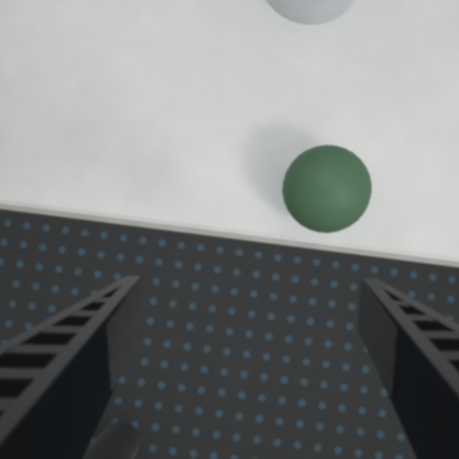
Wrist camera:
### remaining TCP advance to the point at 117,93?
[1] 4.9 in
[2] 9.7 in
1

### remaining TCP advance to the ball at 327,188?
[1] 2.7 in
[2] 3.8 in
1

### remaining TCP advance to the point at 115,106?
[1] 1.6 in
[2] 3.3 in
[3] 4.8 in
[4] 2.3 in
3

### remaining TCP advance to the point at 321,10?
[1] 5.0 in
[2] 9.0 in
1

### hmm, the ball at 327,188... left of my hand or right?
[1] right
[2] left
1

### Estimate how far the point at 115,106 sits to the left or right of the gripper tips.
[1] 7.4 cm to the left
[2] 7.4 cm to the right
1

